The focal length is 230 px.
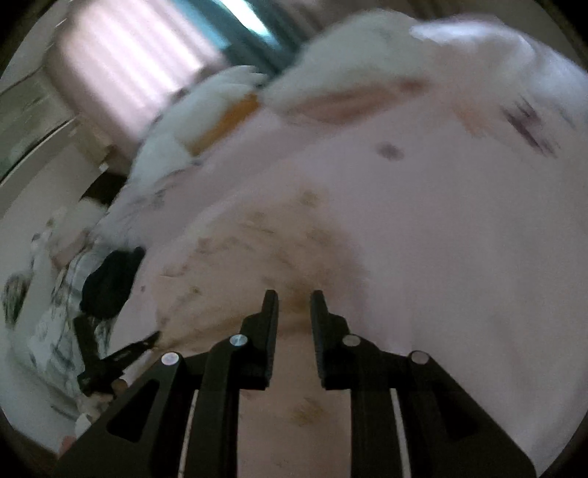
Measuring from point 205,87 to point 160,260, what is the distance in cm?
51.4

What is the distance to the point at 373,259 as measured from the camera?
0.172 meters

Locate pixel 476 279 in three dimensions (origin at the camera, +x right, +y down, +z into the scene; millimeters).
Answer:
(117, 25, 111)

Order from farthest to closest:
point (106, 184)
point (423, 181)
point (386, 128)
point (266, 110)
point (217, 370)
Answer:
point (106, 184) → point (266, 110) → point (386, 128) → point (423, 181) → point (217, 370)

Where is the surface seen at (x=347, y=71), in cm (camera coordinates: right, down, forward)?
(7.1, -22.9, 24.1)

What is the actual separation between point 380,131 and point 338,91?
0.291 ft

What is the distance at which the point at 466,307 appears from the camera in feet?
0.349

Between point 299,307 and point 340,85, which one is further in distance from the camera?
point 340,85

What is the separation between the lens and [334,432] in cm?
10.6

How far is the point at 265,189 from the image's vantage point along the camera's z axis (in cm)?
34.5

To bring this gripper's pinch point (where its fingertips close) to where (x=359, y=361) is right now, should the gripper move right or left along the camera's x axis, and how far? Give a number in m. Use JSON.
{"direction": "right", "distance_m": 0.021}

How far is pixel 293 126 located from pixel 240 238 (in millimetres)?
221

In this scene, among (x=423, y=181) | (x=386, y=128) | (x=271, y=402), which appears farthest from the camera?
(x=386, y=128)

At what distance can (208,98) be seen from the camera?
519 millimetres

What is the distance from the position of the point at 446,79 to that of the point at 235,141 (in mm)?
435

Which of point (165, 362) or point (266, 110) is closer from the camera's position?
point (165, 362)

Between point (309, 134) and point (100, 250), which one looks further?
point (100, 250)

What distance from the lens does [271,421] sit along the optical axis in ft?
0.435

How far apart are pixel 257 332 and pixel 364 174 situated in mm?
209

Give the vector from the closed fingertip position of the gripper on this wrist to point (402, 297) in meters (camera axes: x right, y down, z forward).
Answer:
(0.072, 0.002, 0.011)

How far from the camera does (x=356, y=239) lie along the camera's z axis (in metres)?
0.195

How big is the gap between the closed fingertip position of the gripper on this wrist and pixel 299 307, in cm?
6.3

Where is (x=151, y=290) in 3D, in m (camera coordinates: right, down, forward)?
(-0.328, 0.115, 0.439)

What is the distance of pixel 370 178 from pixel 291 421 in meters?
0.237

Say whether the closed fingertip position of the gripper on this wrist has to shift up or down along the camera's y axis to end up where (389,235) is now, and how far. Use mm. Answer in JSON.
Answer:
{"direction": "up", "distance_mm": 40}

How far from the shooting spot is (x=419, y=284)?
137 millimetres

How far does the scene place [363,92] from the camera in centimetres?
25.3
